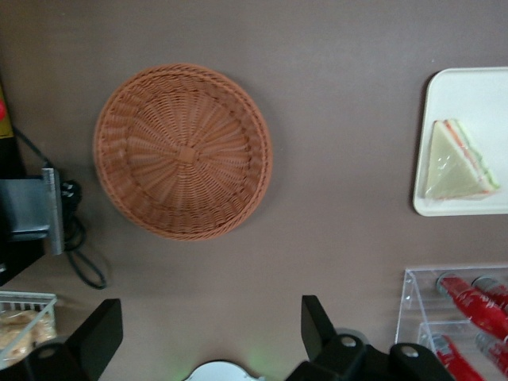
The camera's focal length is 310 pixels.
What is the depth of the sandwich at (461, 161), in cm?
57.0
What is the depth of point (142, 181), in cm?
55.7
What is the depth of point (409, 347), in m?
0.099
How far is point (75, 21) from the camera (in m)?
0.492
